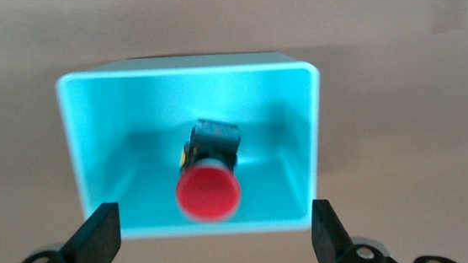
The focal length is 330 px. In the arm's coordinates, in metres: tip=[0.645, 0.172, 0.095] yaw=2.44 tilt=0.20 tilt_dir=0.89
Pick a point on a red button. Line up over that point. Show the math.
Red button: pixel (209, 190)
Going straight down, the gripper lands at: (220, 174)
Offset right in the image ≈ -0.007 m
Offset up in the image ≈ -0.009 m
Image right, in the arm's axes = (cos(yaw), sin(yaw)) = (cos(2.44), sin(2.44)) = (-0.764, 0.645)
Image up, in the arm's axes = (-sin(yaw), cos(yaw)) = (-0.645, -0.764)
Move = offset right × image right + offset up × image up = -0.007 × (-0.764, 0.645) + (-0.009) × (-0.645, -0.764) = (0.011, 0.002) m
New position = tip + move = (0.645, 0.172) + (0.011, 0.002) = (0.656, 0.174) m
Length of the move = √(0.011² + 0.002²) = 0.011 m
Lined up before moving (within 0.02 m)? 0.011 < 0.02, so yes
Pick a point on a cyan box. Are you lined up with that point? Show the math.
Cyan box: pixel (84, 132)
Going straight down, the gripper lands at: (220, 174)
Offset right in the image ≈ -0.084 m
Offset up in the image ≈ 0.022 m
Image right, in the arm's axes = (cos(yaw), sin(yaw)) = (cos(2.44), sin(2.44)) = (-0.764, 0.645)
Image up, in the arm's axes = (-sin(yaw), cos(yaw)) = (-0.645, -0.764)
Move = offset right × image right + offset up × image up = -0.084 × (-0.764, 0.645) + 0.022 × (-0.645, -0.764) = (0.050, -0.071) m
New position = tip + move = (0.645, 0.172) + (0.050, -0.071) = (0.695, 0.101) m
Length of the move = √(0.050² + (-0.071)²) = 0.087 m
Lined up (within 0.02 m)? 0.087 ≥ 0.02, so no
